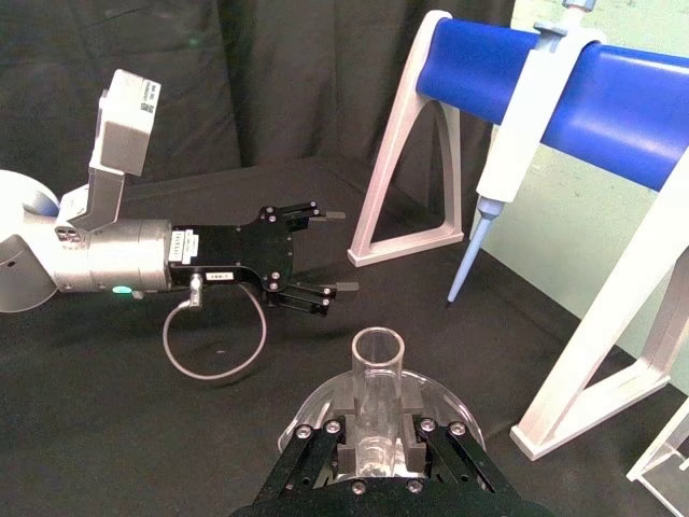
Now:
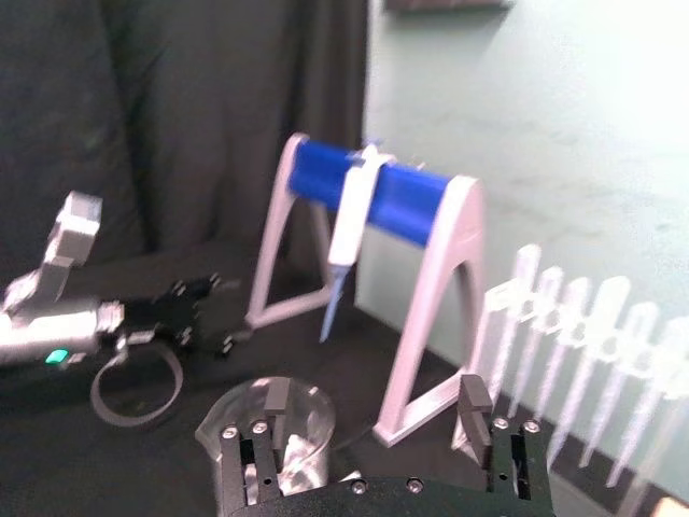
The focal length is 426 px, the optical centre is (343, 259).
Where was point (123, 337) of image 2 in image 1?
[197, 277]
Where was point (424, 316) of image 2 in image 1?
[635, 297]
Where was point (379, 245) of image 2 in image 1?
hidden
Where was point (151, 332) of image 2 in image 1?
[231, 272]
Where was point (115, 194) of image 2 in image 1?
[209, 94]
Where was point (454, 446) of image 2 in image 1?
[631, 477]
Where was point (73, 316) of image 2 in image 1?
[137, 243]
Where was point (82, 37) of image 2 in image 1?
out of view
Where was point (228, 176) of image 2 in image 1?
[335, 78]
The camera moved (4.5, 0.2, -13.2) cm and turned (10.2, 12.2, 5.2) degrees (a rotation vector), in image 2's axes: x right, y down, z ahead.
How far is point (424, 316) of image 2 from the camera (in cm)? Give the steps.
In image 1: (635, 297)
Lens distortion: small
With the camera's turn undone = (635, 297) rotated by (-10.2, -12.2, -5.2) degrees = (528, 346)
Parallax in x = 528 − 424 = 104 px
Pixels from centre = 528 − 343 = 185 px
Depth = (focal length × move right − pixels from centre × move ahead) ÷ parallax = (426 × 4.5 − 185 × (-13.2)) ÷ 104 = (1917 − (-2442)) ÷ 104 = 4359 ÷ 104 = 41.9 cm
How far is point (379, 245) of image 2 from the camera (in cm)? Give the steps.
In image 1: hidden, so can't triangulate
Estimated depth ≈ 107.1 cm
